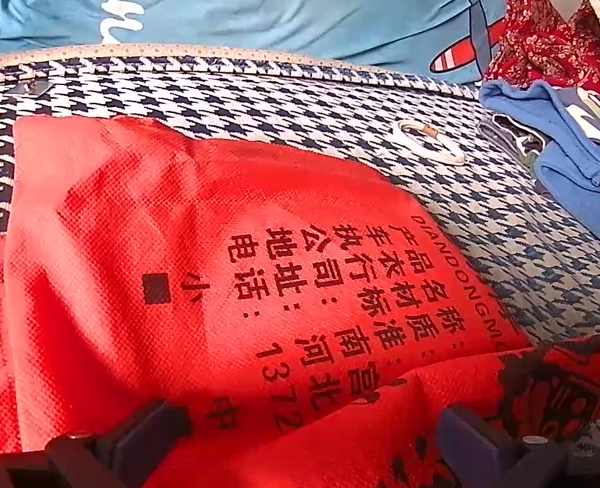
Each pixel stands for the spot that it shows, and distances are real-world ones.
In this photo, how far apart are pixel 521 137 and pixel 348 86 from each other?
0.175 m

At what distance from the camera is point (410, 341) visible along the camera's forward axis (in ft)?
0.579

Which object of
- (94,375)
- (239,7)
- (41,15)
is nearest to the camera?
(94,375)

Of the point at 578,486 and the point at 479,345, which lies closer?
the point at 578,486

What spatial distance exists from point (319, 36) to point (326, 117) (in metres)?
0.147

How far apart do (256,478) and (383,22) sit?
19.44 inches

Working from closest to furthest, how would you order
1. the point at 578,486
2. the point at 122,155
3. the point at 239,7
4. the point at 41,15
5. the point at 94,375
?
the point at 578,486
the point at 94,375
the point at 122,155
the point at 41,15
the point at 239,7

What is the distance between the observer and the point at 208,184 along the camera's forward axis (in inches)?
7.00

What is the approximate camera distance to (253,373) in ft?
0.495

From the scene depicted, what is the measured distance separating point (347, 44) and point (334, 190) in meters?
0.317

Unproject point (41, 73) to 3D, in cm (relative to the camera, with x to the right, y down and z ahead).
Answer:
(-19.0, -13.2, 29.7)

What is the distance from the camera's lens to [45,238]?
0.138 meters

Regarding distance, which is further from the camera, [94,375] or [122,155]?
[122,155]

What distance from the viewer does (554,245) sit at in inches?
12.59

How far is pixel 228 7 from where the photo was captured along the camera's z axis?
38.6cm

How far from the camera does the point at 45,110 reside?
0.259 m

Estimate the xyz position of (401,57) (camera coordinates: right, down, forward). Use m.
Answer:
(0.116, -0.220, 0.512)

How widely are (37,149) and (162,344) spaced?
0.086 metres

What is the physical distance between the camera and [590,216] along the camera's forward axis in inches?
14.07

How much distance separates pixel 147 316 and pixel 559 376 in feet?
0.480

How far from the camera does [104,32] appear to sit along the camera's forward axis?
0.335 metres

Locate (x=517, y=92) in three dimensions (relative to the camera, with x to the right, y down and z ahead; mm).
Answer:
(220, -160, 429)

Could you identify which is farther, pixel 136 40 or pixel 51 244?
pixel 136 40
